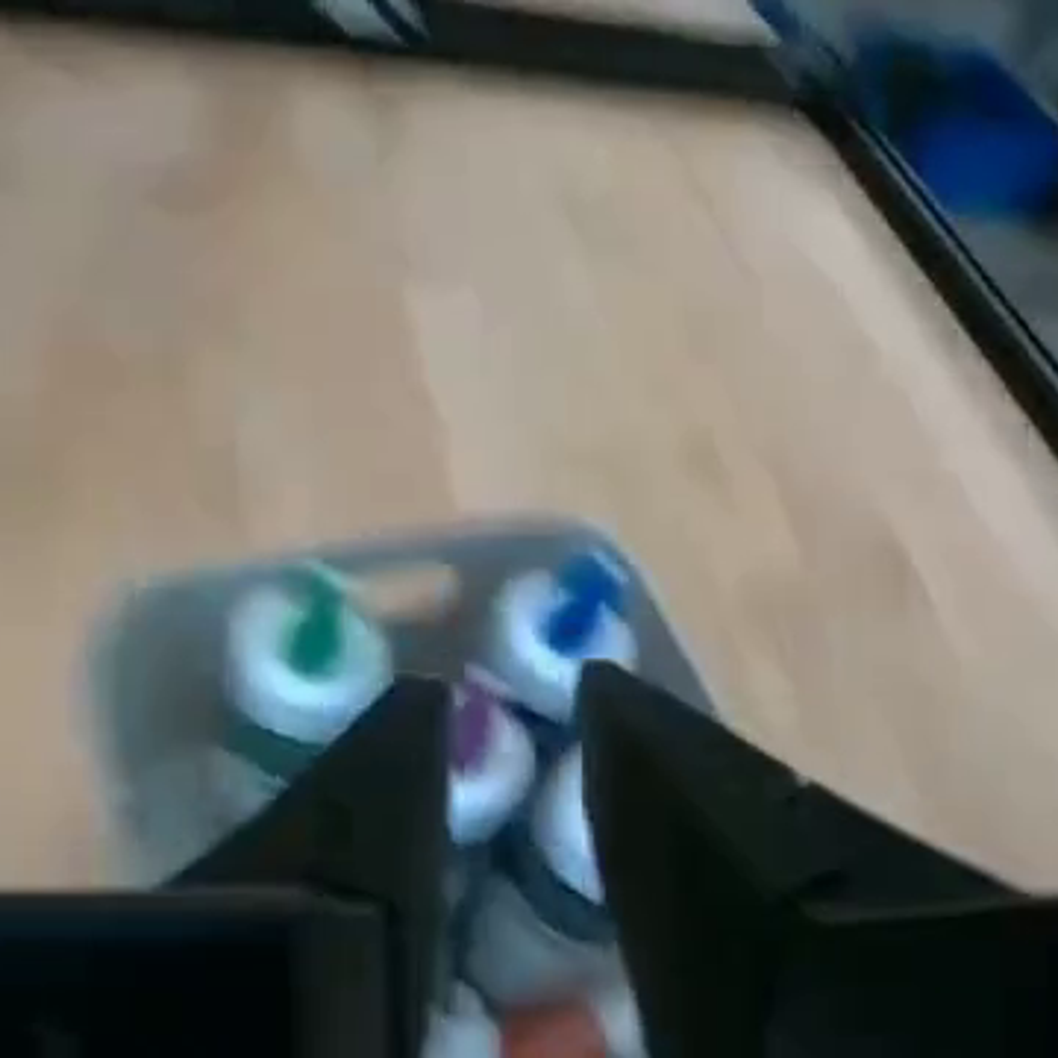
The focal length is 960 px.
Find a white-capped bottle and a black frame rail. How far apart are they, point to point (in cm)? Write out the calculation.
White-capped bottle: pixel (556, 621), depth ≈ 19.8 cm
Black frame rail: pixel (512, 42), depth ≈ 57.6 cm
Gap across the image ≈ 31.6 cm
Depth gap = 57.6 − 19.8 = 37.8 cm
Distance = √(gap across the image² + depth gap²) = √(31.6² + 37.8²) = 49.3 cm
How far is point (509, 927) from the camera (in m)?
0.189
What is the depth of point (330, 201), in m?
0.466
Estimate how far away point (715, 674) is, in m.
0.332
